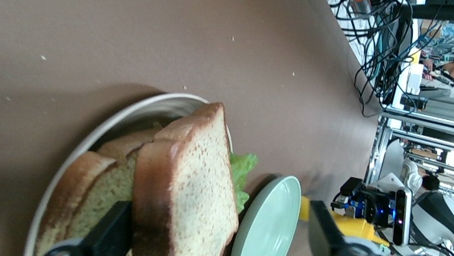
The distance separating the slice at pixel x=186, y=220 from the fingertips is 2 cm.
